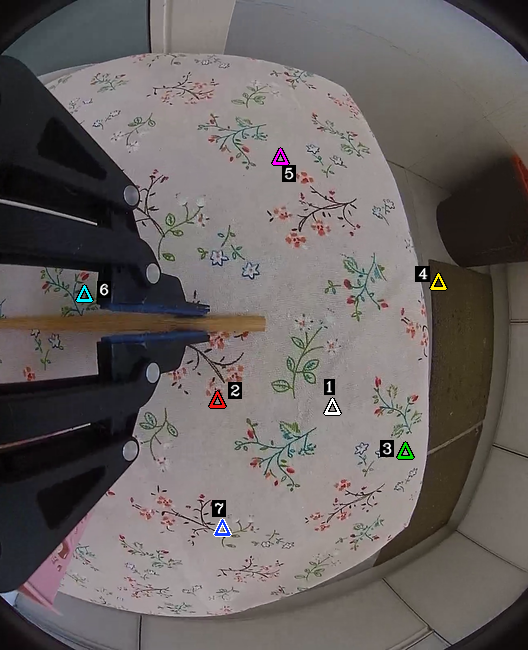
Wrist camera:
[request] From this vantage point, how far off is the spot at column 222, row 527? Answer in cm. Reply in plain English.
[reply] About 12.6 cm from the camera.
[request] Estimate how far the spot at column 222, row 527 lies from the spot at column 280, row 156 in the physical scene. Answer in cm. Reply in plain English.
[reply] Estimated: 24.5 cm.
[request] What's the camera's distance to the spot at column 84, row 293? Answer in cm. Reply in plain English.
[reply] That's 11.1 cm.
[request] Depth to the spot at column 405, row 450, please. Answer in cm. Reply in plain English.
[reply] The spot at column 405, row 450 sits about 14.0 cm away.
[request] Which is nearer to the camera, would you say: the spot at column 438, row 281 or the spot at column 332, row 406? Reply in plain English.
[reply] It's the spot at column 332, row 406.
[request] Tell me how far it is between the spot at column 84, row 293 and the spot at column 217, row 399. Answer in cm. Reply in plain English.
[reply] Close to 9.4 cm.
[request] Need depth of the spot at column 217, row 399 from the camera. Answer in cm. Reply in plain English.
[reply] It's roughly 12.5 cm from the lens.
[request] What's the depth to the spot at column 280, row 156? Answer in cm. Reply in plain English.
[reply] Depth: 13.2 cm.
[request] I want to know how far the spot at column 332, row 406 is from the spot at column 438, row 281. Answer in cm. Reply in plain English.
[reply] 54.9 cm or so.
